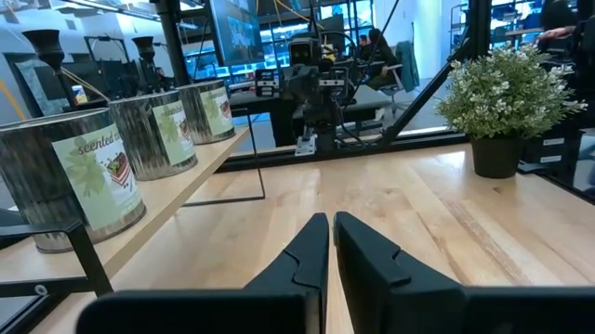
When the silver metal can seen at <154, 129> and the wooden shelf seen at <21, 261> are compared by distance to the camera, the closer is the wooden shelf.
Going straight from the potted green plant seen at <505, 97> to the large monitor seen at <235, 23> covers 97 cm.
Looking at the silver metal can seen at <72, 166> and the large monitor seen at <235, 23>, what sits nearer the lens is the silver metal can.
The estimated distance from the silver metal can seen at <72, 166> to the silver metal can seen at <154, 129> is 13 cm.
